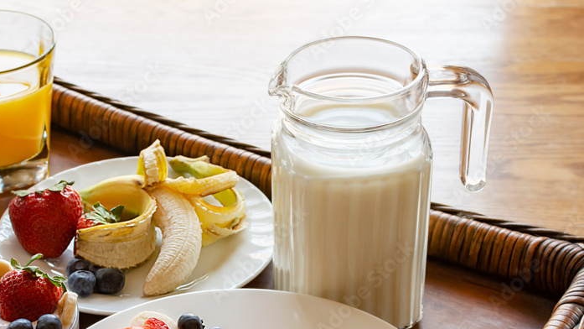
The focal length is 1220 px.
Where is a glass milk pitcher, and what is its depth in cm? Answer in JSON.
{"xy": [362, 170], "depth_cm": 59.0}
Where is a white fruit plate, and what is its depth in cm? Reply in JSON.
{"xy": [208, 270], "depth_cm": 68.7}
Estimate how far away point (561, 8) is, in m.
0.98
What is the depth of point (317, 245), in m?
0.62
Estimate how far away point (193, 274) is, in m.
0.69
